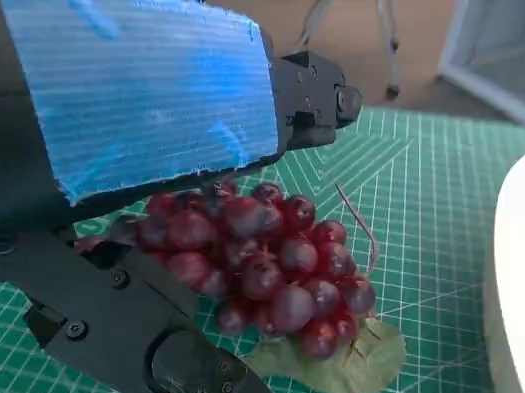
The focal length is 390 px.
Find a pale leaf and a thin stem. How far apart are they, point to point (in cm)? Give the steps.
Pale leaf: pixel (341, 361), depth ≈ 15.8 cm
Thin stem: pixel (358, 223), depth ≈ 24.3 cm
Gap in the image plane ≈ 6.4 cm
Depth gap = 24.3 - 15.8 = 8.5 cm
Total distance = sqrt(gap in the image plane^2 + depth gap^2) = sqrt(6.4^2 + 8.5^2) = 10.6 cm
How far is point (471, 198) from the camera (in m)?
0.260
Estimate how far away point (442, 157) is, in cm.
28.8
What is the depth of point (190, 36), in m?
0.063
